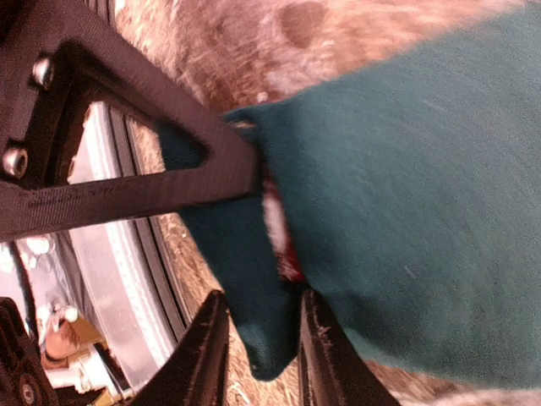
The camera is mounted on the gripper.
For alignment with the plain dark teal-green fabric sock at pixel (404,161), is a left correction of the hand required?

no

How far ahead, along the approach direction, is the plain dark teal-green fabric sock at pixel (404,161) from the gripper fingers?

about 0.7 cm

